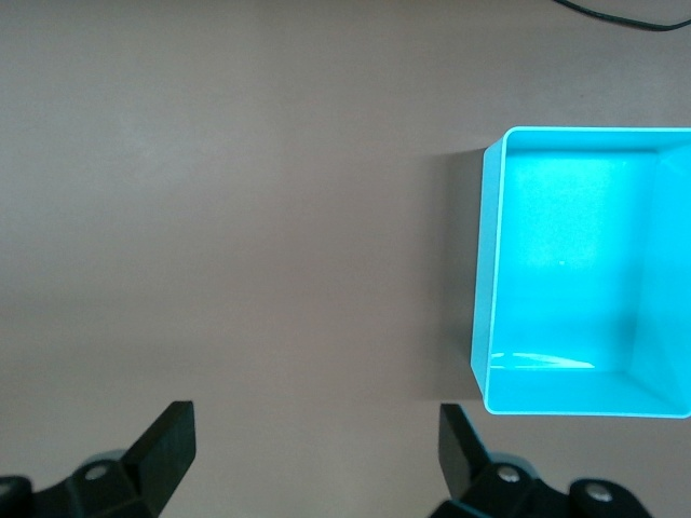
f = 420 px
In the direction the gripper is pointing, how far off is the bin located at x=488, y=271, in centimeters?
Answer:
33.2 centimeters
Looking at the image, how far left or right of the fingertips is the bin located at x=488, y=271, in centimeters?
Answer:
right by 18.0 centimeters
